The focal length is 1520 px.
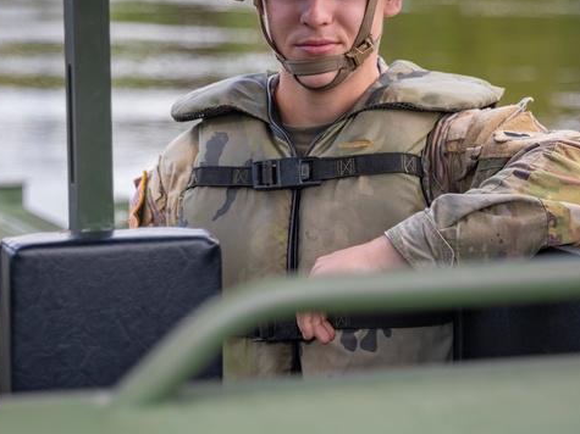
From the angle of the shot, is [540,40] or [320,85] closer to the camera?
[320,85]

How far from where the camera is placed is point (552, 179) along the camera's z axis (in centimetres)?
219

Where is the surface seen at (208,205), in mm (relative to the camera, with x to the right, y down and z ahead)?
(-131, -19, 2417)

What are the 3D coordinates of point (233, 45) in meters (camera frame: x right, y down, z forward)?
(-0.78, -2.38, 21.05)

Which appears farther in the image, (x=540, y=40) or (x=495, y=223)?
(x=540, y=40)

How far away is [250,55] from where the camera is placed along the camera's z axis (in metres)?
19.5

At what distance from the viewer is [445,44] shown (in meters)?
20.3

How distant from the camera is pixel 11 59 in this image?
20.1 metres

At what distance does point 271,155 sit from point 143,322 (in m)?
0.53

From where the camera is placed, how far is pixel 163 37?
22813 millimetres

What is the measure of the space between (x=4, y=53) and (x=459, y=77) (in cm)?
1887

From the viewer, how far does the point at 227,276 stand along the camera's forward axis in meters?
2.37

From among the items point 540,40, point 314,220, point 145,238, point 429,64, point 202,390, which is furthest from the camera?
point 540,40

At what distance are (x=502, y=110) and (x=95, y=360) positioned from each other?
804mm

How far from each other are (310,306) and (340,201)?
128 centimetres

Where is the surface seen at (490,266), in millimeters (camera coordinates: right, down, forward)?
(149, 37, 1136)

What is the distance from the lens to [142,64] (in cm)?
1914

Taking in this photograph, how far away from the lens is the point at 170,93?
53.9 feet

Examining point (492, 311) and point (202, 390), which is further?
point (492, 311)

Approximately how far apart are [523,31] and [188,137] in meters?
21.5

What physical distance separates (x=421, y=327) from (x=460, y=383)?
117 centimetres

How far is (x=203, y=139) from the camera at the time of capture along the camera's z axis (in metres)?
2.52

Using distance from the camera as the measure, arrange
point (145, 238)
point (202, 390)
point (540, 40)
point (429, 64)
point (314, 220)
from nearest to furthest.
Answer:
point (202, 390)
point (145, 238)
point (314, 220)
point (429, 64)
point (540, 40)
